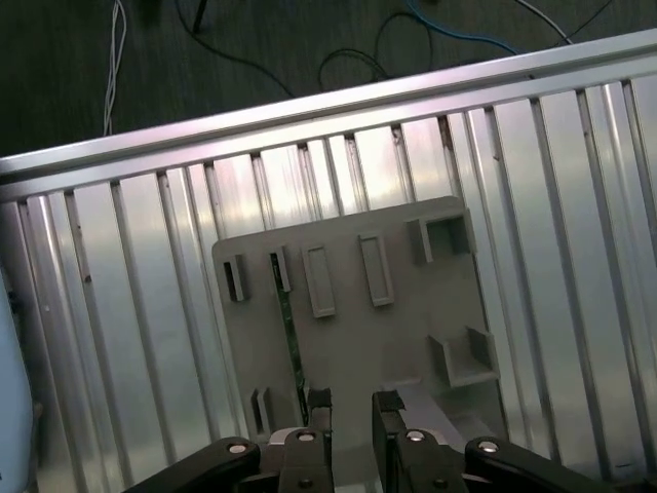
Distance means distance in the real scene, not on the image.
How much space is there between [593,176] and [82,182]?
0.43m

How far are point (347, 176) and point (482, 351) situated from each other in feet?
0.57

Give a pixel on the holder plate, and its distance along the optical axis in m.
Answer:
[349, 349], 0.332 m

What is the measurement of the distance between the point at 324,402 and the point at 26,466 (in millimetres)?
303

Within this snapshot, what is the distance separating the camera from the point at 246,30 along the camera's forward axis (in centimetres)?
117.2

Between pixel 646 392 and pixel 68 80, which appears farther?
pixel 68 80

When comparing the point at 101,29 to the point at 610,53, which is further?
the point at 101,29

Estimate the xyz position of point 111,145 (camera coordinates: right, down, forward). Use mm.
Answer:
(-179, -89, 336)

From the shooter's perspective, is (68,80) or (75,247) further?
(68,80)

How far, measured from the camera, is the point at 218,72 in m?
1.17

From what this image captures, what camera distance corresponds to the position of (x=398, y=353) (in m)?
0.33

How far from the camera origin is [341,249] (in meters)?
0.33

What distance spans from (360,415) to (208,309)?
15.3cm

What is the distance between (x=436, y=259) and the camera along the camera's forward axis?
0.33 m

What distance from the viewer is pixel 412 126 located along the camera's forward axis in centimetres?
33.8

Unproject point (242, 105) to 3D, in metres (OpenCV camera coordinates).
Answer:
(-0.243, -0.426, 1.173)

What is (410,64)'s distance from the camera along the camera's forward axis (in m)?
1.18

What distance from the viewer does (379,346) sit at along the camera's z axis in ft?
1.09
